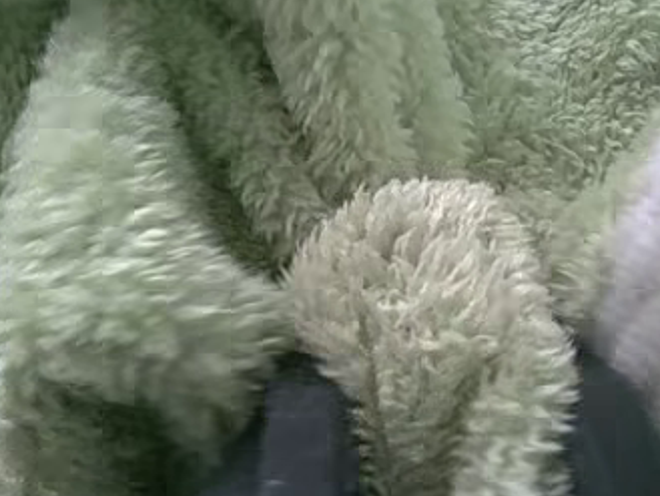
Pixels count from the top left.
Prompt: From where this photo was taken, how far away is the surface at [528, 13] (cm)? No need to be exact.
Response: Somewhere near 10 cm.

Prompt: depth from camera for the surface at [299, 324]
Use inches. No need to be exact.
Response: Around 3 in.

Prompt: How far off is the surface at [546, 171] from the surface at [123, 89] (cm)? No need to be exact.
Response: approx 5 cm

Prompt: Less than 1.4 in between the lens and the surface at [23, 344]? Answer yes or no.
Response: no

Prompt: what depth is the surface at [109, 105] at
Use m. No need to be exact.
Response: About 0.08 m.

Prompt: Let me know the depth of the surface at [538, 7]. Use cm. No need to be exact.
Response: Looks like 10 cm.

